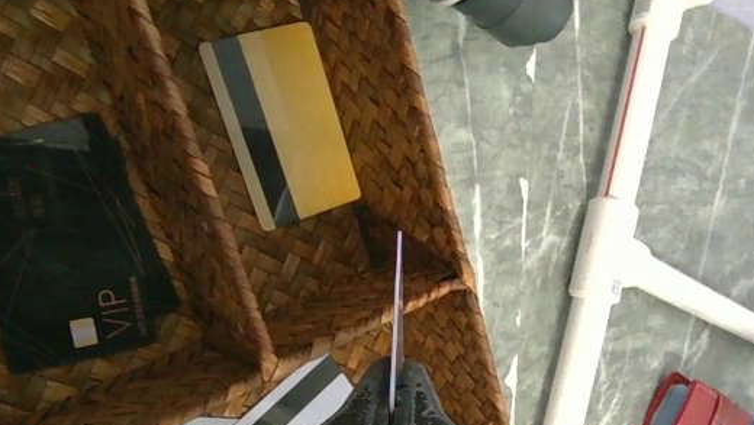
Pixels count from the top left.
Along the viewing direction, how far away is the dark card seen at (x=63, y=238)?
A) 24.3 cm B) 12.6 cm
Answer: A
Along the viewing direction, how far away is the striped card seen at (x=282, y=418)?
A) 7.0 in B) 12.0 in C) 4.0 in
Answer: B
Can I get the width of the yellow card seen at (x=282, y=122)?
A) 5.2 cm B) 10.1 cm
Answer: A
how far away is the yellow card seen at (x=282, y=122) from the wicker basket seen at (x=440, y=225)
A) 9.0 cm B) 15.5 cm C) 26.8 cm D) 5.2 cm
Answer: A
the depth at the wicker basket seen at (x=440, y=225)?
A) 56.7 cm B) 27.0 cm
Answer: B
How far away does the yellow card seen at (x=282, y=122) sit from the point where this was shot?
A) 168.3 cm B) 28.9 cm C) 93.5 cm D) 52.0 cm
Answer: B
